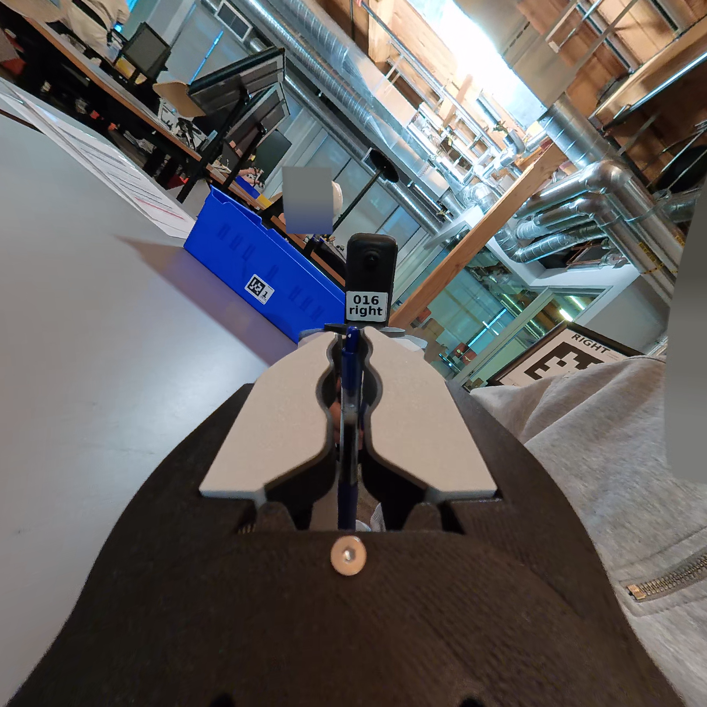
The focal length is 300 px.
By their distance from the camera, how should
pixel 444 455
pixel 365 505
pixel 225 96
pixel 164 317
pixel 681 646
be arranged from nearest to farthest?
pixel 444 455, pixel 681 646, pixel 164 317, pixel 365 505, pixel 225 96

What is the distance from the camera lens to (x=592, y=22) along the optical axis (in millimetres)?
2185

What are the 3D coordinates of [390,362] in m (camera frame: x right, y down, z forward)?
(0.013, 0.003, 0.103)

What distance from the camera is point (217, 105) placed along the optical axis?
1014 millimetres

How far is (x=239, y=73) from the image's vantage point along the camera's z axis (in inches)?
34.89

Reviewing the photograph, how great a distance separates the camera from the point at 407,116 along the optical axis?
406.6 cm

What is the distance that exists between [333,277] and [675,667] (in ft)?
5.842

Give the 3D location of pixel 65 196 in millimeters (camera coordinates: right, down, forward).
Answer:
(-313, -170, 322)

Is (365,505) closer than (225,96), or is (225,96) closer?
(365,505)

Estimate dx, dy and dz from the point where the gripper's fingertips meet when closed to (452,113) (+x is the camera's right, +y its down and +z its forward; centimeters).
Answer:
(127.7, -309.3, 369.7)

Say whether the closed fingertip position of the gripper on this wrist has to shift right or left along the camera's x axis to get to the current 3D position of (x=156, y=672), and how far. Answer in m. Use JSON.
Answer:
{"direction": "left", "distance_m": 0.024}

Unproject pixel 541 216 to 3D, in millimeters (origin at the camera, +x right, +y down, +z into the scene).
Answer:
(1793, -1308, 2829)

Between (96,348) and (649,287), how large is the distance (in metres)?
3.742

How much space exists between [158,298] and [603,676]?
35.7cm

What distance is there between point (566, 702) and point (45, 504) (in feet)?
0.554

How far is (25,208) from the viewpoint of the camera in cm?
25.4

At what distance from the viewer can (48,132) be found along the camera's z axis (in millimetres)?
429

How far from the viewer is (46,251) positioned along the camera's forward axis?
232 millimetres

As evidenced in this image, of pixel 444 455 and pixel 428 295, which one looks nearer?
pixel 444 455

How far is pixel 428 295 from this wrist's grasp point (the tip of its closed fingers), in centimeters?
294.8

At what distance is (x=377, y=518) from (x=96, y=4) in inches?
144.29

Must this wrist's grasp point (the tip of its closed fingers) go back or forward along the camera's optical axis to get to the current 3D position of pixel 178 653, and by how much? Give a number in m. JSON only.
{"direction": "back", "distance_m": 0.104}

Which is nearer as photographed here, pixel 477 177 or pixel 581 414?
pixel 581 414

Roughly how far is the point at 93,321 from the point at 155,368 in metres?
0.052

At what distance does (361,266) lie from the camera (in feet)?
0.876

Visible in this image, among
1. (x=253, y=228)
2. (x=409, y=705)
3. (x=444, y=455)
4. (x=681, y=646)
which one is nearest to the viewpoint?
(x=409, y=705)

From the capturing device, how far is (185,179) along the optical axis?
11.619ft
